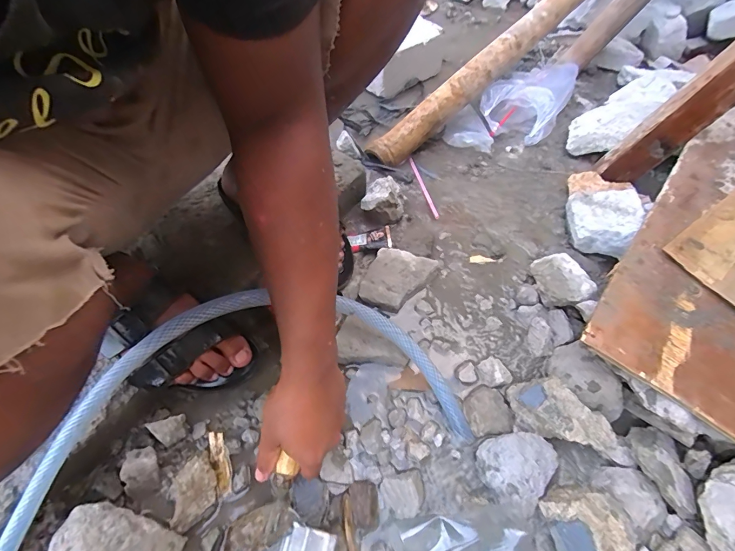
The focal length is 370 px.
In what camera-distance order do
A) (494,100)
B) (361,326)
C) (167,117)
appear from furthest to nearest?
(494,100) → (361,326) → (167,117)

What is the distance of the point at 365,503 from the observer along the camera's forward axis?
1.312ft

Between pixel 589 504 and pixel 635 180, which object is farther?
pixel 635 180

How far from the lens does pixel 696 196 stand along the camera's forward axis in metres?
0.546

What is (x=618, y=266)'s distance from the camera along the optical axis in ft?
1.564

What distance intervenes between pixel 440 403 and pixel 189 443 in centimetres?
30.7

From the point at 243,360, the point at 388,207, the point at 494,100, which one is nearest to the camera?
the point at 243,360

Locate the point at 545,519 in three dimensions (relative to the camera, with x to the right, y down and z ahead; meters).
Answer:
(0.189, 0.261, 0.393)

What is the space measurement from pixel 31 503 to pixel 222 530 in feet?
0.586

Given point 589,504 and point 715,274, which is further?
point 715,274

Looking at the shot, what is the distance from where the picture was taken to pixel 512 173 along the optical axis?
2.424 feet

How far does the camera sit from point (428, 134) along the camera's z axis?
75.2cm

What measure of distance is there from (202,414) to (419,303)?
323 millimetres

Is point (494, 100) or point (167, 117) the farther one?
point (494, 100)

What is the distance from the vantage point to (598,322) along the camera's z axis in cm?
42.3

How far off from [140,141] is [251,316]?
279 millimetres

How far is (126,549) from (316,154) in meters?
0.402

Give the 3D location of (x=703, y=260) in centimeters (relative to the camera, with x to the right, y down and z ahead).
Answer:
(43.2, -2.0, 47.5)

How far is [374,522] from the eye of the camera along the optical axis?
39.0 centimetres

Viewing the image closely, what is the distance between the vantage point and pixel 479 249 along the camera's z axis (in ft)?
1.980

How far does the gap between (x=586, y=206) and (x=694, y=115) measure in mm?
220

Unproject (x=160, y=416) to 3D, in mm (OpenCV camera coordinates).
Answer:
(-251, 171, 447)

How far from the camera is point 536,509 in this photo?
0.405 metres
